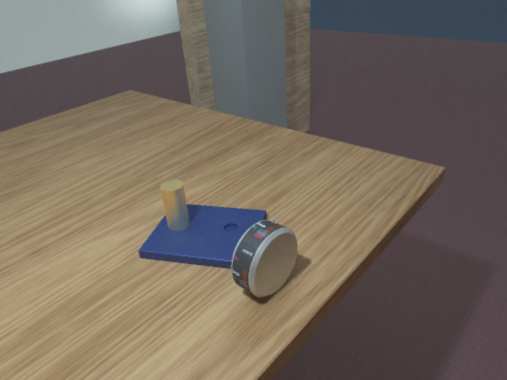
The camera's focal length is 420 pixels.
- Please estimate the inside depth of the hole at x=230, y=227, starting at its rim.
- 0.2 inches
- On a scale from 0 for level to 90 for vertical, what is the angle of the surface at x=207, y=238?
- 0°
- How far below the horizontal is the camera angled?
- 30°
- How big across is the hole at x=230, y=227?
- 0.8 inches
